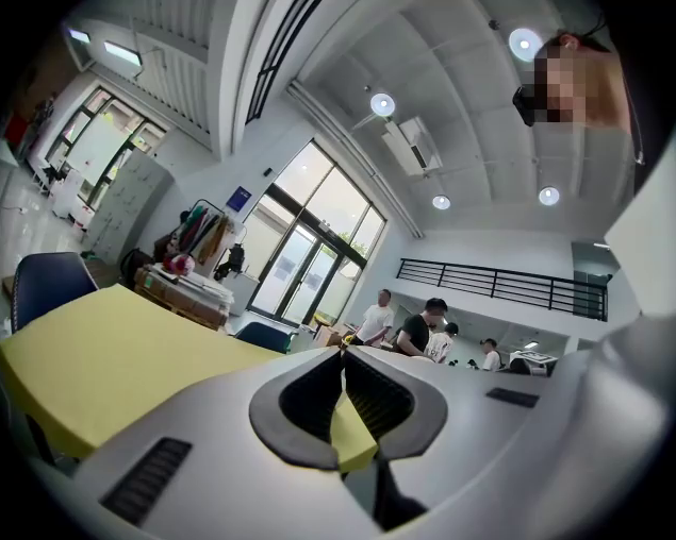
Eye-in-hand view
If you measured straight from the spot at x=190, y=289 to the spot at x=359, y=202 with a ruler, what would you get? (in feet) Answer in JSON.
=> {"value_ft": 15.3}
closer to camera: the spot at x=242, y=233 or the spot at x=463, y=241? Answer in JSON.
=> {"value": "spot at x=242, y=233"}
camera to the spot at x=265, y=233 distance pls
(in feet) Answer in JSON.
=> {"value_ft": 10.9}
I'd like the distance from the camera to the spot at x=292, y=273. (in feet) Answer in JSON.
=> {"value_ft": 12.5}
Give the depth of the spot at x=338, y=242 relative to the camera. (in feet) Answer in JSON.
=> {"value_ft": 14.3}
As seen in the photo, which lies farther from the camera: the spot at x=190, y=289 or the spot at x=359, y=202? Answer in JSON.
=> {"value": "spot at x=359, y=202"}
